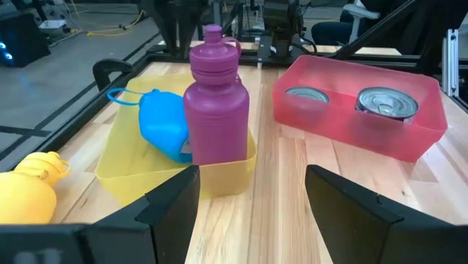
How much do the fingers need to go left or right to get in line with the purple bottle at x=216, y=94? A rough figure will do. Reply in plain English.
It comes to 3 cm to the left.
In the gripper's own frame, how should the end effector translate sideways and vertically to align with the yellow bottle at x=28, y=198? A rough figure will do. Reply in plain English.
Shift 24 cm to the left and 10 cm down.
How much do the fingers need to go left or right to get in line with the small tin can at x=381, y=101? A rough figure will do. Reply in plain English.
It comes to 22 cm to the right.
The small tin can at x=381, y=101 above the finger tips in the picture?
Yes.
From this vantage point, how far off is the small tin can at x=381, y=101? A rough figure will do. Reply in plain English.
It's 37 cm away.
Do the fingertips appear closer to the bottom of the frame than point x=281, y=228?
No.
